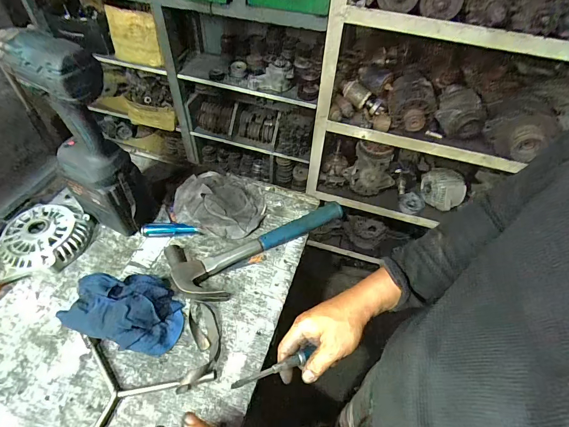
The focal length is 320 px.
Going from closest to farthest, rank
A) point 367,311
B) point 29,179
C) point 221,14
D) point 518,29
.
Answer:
1. point 367,311
2. point 29,179
3. point 518,29
4. point 221,14

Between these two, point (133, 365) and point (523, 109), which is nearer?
point (133, 365)

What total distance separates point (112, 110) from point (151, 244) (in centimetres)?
123.1

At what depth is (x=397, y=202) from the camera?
124.4 centimetres

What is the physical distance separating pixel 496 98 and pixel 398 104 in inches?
12.33

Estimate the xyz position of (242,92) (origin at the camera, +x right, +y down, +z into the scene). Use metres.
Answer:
(-0.171, -0.490, 1.310)

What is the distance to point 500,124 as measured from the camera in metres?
0.96

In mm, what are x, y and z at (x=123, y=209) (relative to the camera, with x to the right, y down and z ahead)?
(-267, -7, 537)

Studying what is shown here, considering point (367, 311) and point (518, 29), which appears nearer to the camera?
point (367, 311)

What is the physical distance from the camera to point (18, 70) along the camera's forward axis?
364 mm

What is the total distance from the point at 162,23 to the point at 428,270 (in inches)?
50.25

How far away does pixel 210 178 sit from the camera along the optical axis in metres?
0.67

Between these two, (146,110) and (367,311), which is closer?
(367,311)

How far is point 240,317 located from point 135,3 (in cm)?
129.8

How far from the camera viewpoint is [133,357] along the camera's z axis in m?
0.47

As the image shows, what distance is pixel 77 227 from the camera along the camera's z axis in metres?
0.57

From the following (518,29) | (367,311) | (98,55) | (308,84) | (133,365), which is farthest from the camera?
(98,55)

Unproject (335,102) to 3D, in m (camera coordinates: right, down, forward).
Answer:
(0.159, -0.345, 1.006)

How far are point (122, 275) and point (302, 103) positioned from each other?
3.162ft

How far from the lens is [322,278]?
1519mm

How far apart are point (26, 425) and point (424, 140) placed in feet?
3.52

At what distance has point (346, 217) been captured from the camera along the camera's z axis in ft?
4.85

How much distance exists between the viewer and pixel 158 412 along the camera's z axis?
1.401 feet
